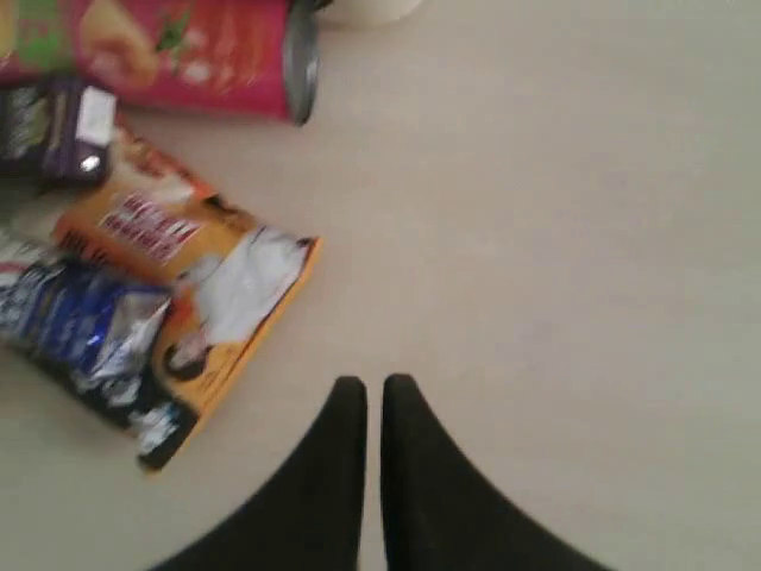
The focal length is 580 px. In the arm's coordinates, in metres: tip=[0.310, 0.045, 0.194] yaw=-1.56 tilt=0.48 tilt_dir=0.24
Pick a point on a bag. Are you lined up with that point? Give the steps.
Bag: at (203, 296)
Spot straight below the gripper: (414, 361)
Gap right in the picture: about -0.103 m
Gap up in the picture: about 0.032 m
Picture right, in the arm's axes = (cos(yaw), sin(yaw)) = (cos(-1.56), sin(-1.56)) = (0.011, -1.000)
Picture up, in the arm's axes = (-sin(yaw), cos(yaw)) = (1.000, 0.011)
Move = gap right * picture right + gap up * picture up = -0.103 * (0.011, -1.000) + 0.032 * (1.000, 0.011) = (0.031, 0.103) m
Goal = tip + move = (0.310, 0.045) + (0.031, 0.103) = (0.341, 0.148) m
Distance to move = sqrt(0.031^2 + 0.103^2) = 0.108 m
Lined up (within 0.02 m)? 0.108 >= 0.02, so no
